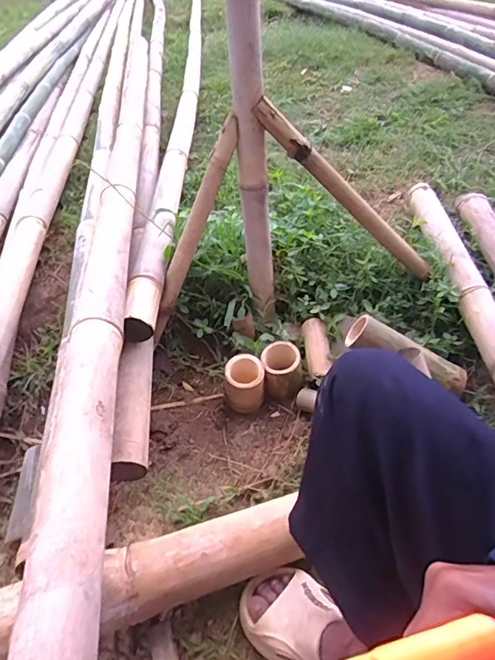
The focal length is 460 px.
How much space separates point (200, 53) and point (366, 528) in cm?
238.2

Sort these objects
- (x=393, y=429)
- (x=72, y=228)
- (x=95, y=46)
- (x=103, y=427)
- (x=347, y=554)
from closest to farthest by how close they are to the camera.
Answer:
(x=393, y=429), (x=347, y=554), (x=103, y=427), (x=72, y=228), (x=95, y=46)

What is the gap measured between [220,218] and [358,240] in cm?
33.7

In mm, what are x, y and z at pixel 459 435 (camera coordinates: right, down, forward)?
(213, 105, 463)

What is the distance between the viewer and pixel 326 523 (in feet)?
1.87

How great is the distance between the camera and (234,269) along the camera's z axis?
105.7 cm

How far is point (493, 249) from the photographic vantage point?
3.410 feet

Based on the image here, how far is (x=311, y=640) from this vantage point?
64.2 cm

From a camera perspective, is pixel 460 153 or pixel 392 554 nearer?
pixel 392 554

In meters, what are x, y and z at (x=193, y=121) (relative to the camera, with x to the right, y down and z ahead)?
(-0.204, -0.793, 1.667)

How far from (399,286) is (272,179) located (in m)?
0.54

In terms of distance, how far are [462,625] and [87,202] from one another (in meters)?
1.24

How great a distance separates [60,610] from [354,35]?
8.893ft

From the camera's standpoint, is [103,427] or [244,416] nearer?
[103,427]

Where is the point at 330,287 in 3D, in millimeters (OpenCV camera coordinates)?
(193, -101, 1044)

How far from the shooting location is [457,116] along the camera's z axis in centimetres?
156.4

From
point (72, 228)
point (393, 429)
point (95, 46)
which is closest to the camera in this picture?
point (393, 429)

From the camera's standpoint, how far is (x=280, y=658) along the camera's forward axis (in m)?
0.67

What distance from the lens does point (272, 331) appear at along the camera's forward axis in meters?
1.05

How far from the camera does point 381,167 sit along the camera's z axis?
141.6cm

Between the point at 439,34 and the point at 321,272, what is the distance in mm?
1781

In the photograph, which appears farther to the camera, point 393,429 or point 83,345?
point 83,345

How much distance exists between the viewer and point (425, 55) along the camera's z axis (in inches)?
76.04
